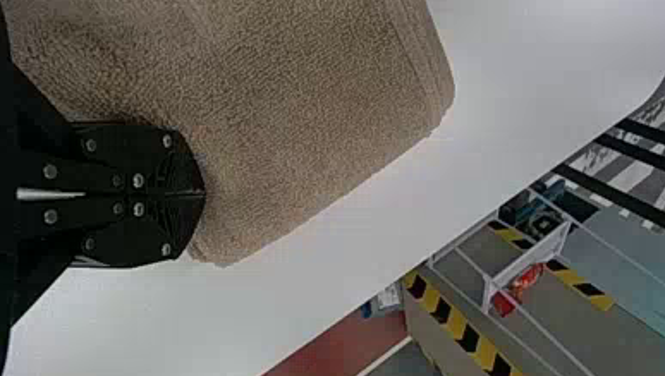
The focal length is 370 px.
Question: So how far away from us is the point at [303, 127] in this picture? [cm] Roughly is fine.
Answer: Close to 20 cm.

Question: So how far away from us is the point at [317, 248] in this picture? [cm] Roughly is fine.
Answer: Close to 32 cm.

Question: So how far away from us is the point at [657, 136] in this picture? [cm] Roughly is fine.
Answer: Close to 155 cm.

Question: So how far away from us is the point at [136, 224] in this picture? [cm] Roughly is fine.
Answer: Close to 15 cm.

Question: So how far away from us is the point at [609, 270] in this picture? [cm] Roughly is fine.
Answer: Close to 196 cm.

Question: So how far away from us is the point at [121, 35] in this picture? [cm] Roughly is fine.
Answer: Close to 15 cm.

